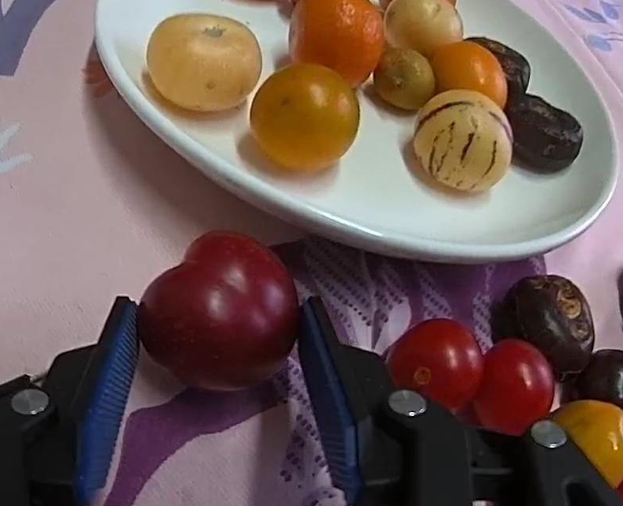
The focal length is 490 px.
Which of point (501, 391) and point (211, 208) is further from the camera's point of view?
point (211, 208)

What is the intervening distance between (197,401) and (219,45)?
0.390 feet

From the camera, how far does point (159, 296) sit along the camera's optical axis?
0.106 meters

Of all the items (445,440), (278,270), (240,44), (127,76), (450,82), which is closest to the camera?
(445,440)

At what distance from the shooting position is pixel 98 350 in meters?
0.090

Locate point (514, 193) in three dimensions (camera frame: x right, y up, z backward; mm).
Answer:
(90, 23, -199)

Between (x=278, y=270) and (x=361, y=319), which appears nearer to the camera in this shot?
(x=278, y=270)

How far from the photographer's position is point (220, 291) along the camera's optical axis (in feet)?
0.349

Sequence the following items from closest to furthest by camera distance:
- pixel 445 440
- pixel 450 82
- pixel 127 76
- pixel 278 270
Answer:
1. pixel 445 440
2. pixel 278 270
3. pixel 127 76
4. pixel 450 82

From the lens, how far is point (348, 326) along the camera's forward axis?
6.21 inches

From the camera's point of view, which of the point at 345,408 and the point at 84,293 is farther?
the point at 84,293

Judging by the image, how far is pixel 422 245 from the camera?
0.132 meters

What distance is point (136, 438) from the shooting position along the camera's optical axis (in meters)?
0.121

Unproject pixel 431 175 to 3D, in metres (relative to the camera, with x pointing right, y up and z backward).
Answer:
(0.049, 0.030, -0.192)

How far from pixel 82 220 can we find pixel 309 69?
9.2 centimetres

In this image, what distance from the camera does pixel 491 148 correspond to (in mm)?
169

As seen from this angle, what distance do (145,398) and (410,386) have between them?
74 mm

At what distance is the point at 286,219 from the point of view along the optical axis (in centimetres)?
13.6

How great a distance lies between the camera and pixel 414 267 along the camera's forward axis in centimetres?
17.7

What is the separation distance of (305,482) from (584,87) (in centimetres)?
23.7

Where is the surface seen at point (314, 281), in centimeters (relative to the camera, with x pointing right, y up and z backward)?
(0.1, -0.9, -16.3)

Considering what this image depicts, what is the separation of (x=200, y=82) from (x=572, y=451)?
153 mm

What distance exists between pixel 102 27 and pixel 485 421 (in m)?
0.190
